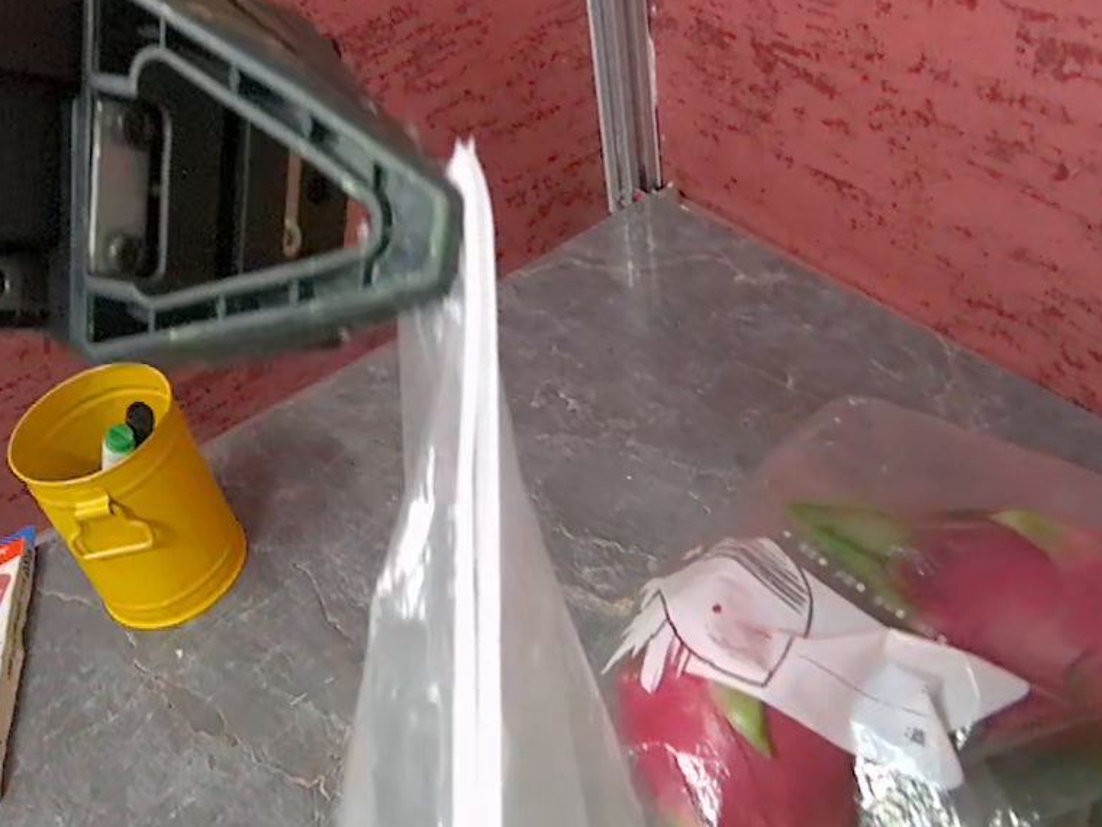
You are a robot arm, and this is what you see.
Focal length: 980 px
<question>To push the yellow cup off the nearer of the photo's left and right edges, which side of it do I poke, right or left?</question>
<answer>right</answer>
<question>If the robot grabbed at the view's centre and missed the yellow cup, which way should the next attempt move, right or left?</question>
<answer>left</answer>
